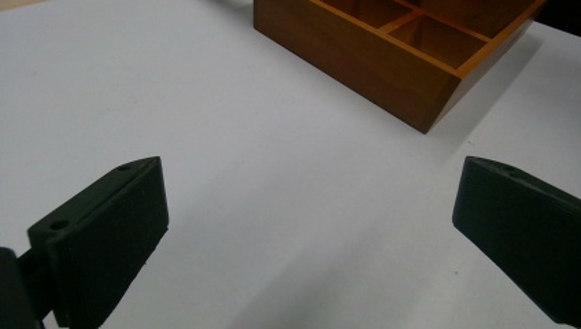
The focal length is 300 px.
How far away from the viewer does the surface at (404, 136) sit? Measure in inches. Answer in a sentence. The z-distance from the camera to the surface at (404, 136) is 8.7 inches.
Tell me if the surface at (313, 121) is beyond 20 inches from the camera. No
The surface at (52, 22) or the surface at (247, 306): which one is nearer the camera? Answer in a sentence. Comparing the surface at (52, 22) with the surface at (247, 306), the nearer to the camera is the surface at (247, 306).
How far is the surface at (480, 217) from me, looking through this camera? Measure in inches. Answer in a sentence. The scene depth at the surface at (480, 217) is 2.9 inches.
